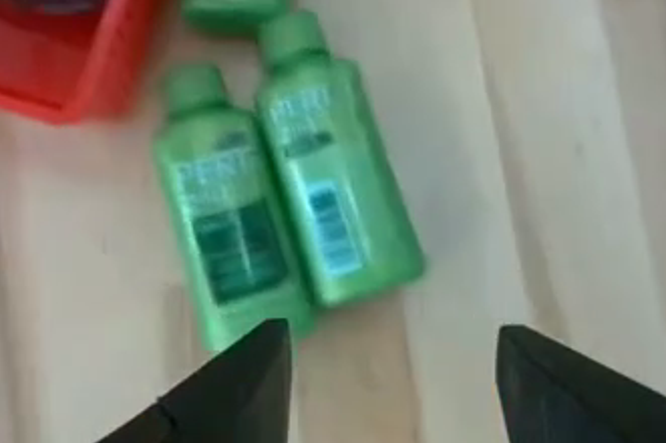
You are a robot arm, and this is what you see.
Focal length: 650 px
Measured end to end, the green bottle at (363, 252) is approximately 9.9 cm.
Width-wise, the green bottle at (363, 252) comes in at 3.6 cm.
